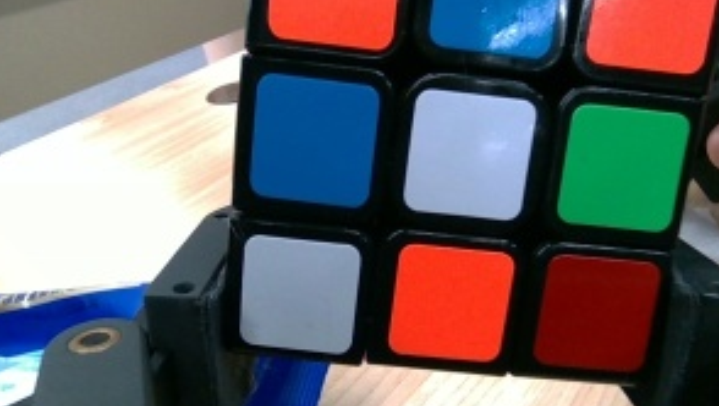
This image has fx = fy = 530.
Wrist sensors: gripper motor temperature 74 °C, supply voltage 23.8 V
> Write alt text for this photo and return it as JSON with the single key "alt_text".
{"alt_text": "Close-up of a scrambled puzzle cube with colourful stickers, held near black gripper parts above a light wooden surface."}
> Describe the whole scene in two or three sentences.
A puzzle cube with mixed-up coloured stickers fills much of the view, with its top cut off by the frame. Black mechanical parts sit on either side of its lower half. Behind it are a light wooden surface and something shiny and blue at the lower left.
> I'm checking: pixel column 375, row 113 further than 120 mm from the camera? True or false?
False
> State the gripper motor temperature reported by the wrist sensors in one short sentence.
The gripper motor temperature is 74 °C.
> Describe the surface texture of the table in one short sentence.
The table has a pale wood-grain texture.
